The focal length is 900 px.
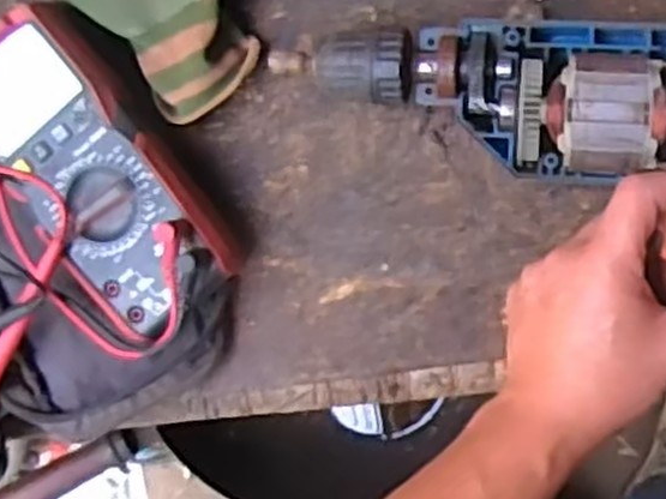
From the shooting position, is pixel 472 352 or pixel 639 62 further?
pixel 472 352

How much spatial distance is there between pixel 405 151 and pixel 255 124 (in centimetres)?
8.8

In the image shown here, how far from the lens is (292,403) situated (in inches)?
20.38

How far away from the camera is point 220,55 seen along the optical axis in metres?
0.491

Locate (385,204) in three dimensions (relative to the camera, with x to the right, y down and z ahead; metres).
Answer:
(0.030, -0.026, 0.495)

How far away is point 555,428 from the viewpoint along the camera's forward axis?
0.402m

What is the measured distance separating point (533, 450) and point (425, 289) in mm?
118

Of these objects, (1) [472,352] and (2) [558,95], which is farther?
(1) [472,352]

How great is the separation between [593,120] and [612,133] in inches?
0.44

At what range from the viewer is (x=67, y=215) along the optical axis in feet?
1.589

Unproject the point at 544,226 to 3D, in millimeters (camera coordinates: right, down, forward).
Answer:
(114, -13, 477)

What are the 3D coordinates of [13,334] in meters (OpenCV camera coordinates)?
(-0.170, 0.044, 0.498)

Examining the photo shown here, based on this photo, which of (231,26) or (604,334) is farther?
(231,26)

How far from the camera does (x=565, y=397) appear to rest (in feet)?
1.332

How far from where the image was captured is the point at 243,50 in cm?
49.7

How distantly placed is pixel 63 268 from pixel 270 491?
33.3 cm

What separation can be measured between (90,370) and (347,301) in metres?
0.148

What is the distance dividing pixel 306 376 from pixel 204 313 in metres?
0.066

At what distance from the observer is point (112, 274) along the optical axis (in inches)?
19.12

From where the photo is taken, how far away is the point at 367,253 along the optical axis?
0.494m

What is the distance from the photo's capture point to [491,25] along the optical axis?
0.446m
